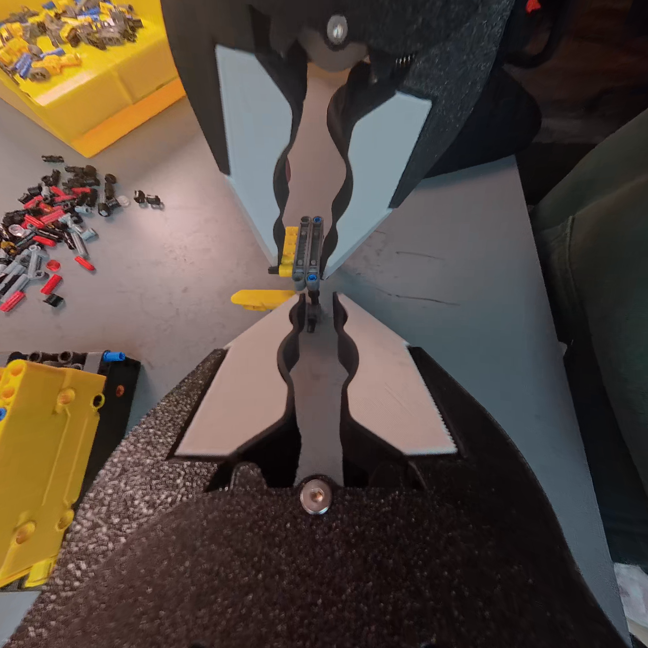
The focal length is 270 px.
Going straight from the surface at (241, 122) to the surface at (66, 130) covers 21.6 centimetres.
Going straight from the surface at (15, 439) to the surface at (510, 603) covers 15.1 centimetres.
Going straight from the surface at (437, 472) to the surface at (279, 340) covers 6.3 centimetres.
